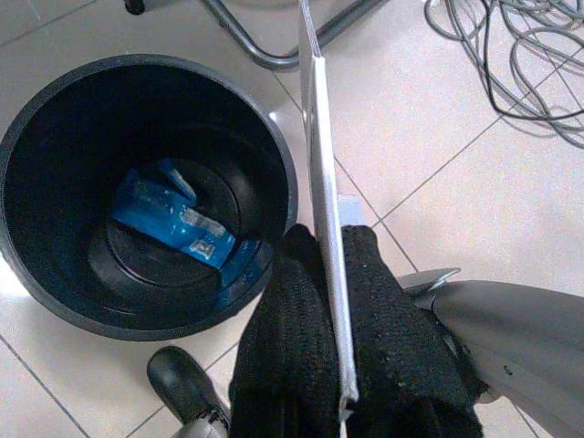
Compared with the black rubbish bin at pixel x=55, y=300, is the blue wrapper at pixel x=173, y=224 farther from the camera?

Yep.

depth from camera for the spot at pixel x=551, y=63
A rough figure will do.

0.85 m.

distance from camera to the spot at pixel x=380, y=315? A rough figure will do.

0.06 m.

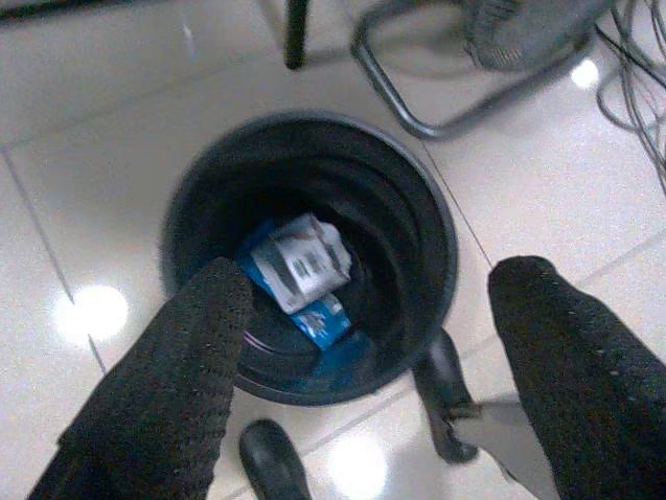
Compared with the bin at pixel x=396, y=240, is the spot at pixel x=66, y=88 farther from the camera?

Yep.

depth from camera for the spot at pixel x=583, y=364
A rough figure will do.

0.07 m.

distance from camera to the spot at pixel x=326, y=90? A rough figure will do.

0.64 m.

